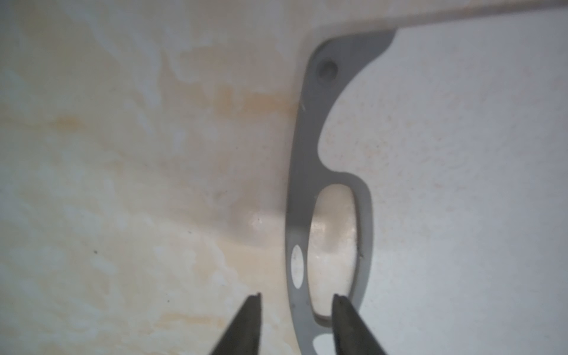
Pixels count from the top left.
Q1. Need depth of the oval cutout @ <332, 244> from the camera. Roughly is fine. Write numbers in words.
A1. four inches

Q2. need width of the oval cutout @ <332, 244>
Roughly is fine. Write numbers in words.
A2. one inch

